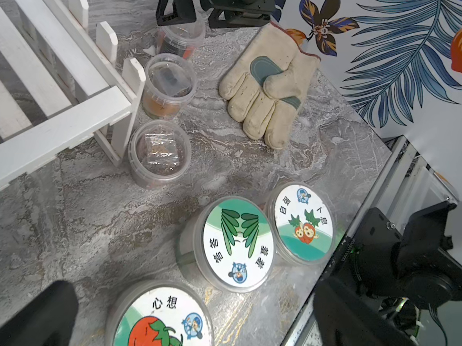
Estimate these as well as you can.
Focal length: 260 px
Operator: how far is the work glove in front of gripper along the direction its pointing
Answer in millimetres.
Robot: Roughly 370 mm
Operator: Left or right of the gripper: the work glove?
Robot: Right
